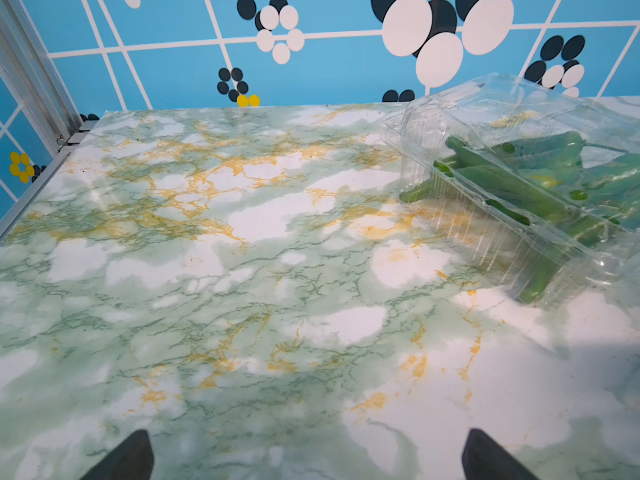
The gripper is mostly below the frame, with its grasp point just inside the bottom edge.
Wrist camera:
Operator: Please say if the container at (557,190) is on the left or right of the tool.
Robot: right
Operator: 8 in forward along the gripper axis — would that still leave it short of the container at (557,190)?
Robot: no
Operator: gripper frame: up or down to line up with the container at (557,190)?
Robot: up
